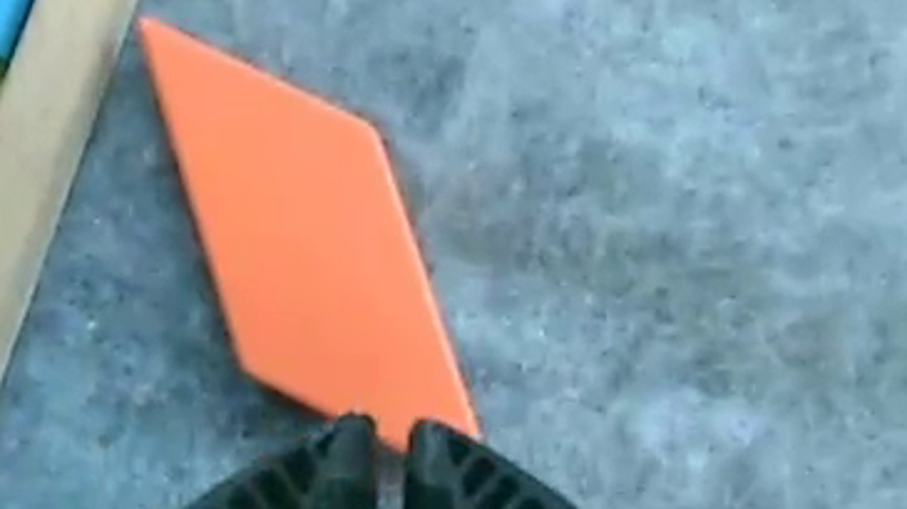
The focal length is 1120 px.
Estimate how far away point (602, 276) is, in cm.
15.1
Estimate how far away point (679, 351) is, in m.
0.150
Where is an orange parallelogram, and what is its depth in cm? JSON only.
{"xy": [306, 229], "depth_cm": 13.8}
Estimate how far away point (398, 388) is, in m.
0.137
